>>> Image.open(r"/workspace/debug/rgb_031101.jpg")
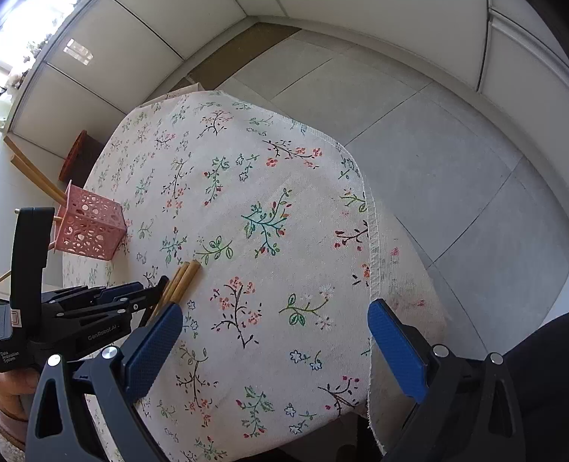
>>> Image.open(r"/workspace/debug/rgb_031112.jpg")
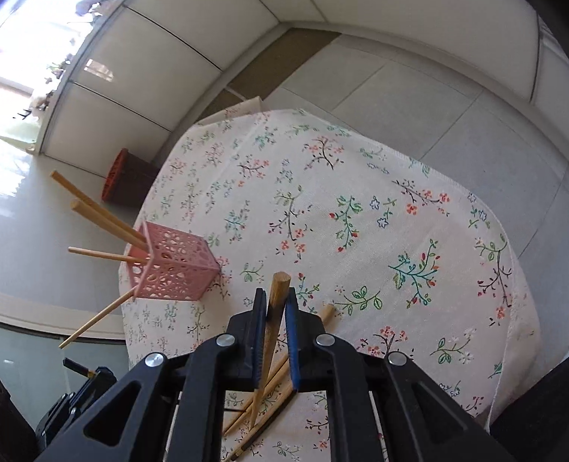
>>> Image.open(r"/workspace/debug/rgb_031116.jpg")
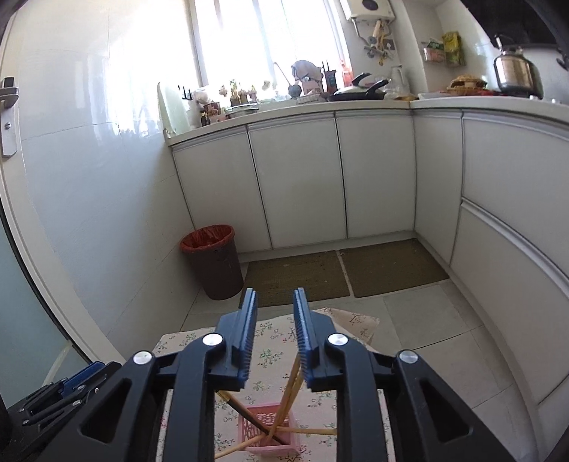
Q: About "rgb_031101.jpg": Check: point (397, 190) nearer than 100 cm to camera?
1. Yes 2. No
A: 1. Yes
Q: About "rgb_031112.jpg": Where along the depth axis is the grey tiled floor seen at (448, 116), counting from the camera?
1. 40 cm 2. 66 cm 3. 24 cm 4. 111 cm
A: 1. 40 cm
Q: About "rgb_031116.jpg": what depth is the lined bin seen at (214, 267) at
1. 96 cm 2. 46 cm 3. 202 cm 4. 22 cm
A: 1. 96 cm
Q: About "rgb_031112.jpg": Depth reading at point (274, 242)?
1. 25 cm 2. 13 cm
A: 1. 25 cm
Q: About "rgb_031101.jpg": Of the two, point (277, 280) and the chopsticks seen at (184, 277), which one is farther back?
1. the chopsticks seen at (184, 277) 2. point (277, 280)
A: 1. the chopsticks seen at (184, 277)
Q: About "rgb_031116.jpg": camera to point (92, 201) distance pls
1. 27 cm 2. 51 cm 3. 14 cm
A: 2. 51 cm
